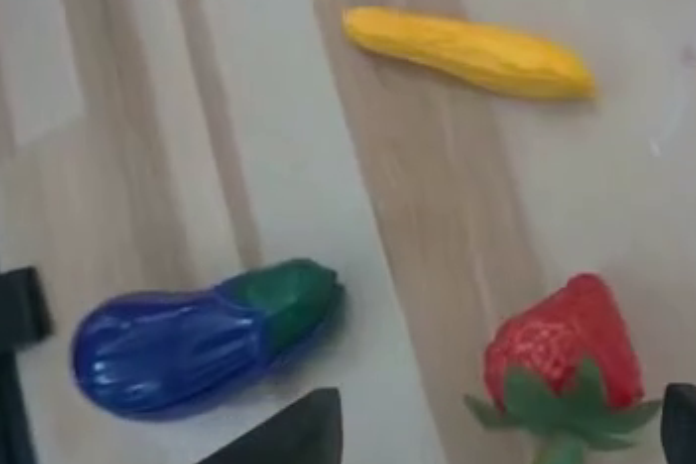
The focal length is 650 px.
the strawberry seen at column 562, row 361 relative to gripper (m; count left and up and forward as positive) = -0.012, 0.002, 0.015
